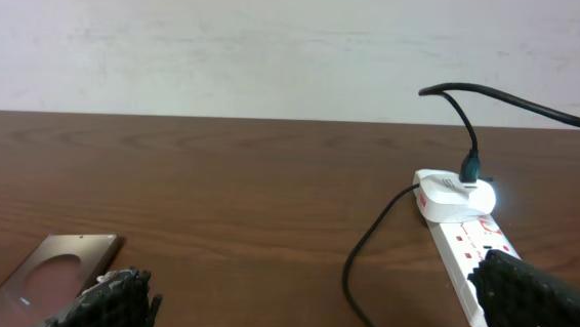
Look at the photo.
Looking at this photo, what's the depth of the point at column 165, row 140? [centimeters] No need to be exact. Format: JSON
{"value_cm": 54}
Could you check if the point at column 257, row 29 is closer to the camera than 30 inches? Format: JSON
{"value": true}
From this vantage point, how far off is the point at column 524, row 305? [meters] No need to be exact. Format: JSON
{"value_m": 0.07}
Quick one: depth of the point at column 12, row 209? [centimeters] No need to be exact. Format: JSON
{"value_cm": 39}
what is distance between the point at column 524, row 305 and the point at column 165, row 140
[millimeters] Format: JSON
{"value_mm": 535}
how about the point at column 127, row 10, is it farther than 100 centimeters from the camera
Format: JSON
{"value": false}
